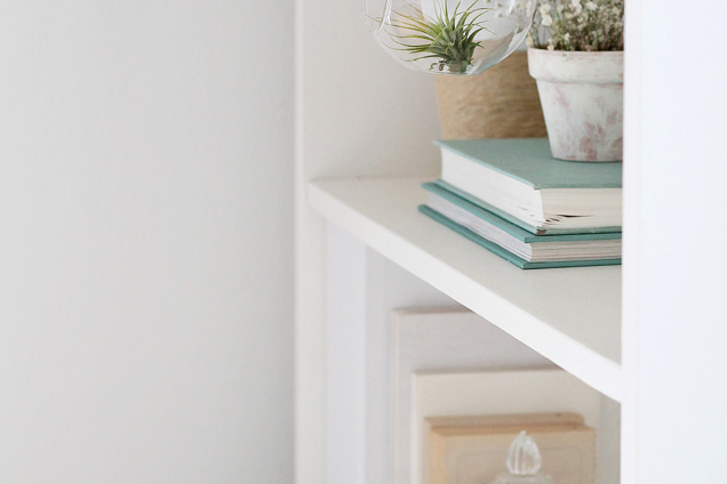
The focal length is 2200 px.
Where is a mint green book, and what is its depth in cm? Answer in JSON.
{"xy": [510, 253], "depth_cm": 136.8}
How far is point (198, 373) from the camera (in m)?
1.809
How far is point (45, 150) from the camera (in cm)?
175.3
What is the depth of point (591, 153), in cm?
142.8
